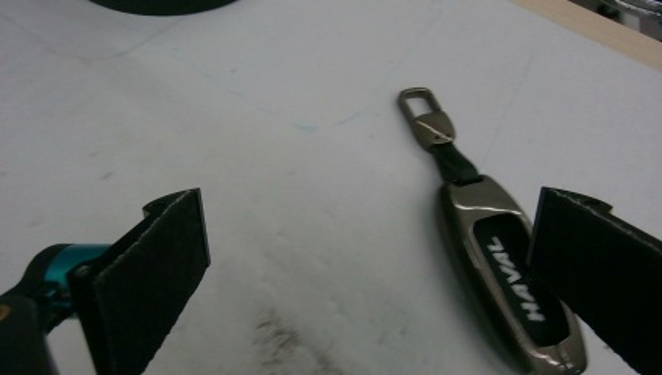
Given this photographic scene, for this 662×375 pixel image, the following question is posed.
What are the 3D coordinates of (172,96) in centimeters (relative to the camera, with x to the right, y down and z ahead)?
(-8.5, -4.9, 18.2)

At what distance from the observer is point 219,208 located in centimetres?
15.5

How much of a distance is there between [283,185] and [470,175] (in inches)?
3.52

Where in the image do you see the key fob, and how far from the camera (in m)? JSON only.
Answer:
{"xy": [506, 271], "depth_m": 0.145}

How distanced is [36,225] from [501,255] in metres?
0.20

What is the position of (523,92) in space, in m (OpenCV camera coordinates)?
(0.123, -0.060, 0.214)

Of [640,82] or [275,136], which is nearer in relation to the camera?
[275,136]

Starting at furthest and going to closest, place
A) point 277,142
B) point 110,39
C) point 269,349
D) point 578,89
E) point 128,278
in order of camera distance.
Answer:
point 578,89, point 110,39, point 277,142, point 269,349, point 128,278

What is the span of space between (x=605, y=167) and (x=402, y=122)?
0.391 feet

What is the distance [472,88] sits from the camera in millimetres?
211

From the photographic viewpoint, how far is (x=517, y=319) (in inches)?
5.16

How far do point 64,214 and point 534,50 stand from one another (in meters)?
0.29

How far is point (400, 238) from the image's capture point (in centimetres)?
15.7

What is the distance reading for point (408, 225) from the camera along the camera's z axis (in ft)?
0.53

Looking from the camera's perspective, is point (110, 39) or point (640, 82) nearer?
point (110, 39)

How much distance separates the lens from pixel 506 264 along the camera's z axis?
147 mm

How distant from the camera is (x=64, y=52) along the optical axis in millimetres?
188

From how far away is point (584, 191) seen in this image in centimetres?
18.3
